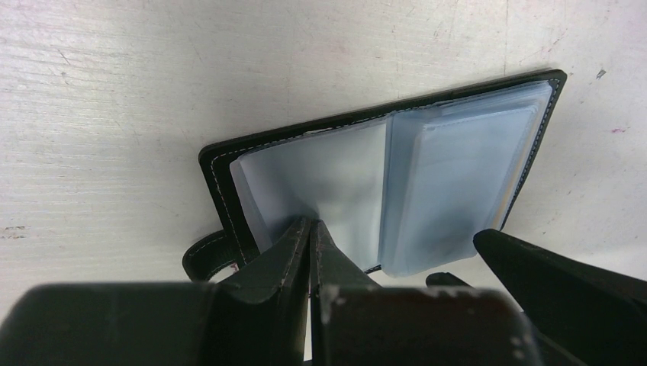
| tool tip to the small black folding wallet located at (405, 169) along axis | 0.5 inches |
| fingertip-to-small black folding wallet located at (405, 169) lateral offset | 1.6 inches right |
